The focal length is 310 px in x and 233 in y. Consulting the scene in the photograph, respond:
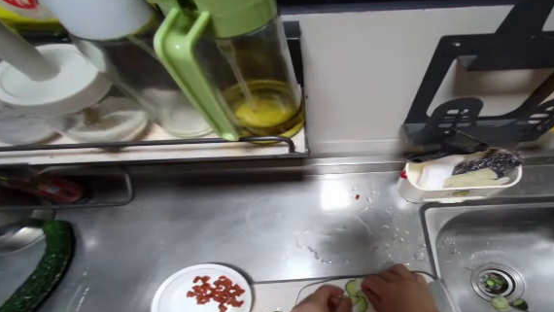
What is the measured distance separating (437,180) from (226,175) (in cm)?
37.8

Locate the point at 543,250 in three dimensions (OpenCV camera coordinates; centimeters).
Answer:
(57.6, 26.4, 54.9)

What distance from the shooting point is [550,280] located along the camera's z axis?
0.52 m

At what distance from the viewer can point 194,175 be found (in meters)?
0.62

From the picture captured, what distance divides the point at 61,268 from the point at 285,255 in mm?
368

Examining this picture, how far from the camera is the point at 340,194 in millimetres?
541

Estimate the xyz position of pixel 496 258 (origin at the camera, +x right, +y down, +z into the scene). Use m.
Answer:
(0.487, 0.296, 0.576)

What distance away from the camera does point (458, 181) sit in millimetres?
454

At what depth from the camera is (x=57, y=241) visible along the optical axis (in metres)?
0.55

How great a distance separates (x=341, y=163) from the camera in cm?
55.2

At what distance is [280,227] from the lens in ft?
1.71

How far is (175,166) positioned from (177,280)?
286 mm

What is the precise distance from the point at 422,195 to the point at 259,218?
0.946 ft

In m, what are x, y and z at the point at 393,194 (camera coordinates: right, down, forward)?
(0.212, 0.090, 0.529)

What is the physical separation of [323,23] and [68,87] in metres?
0.21

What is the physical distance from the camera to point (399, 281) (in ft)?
1.14

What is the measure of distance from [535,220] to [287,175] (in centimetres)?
55.0

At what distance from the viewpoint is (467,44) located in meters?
0.31
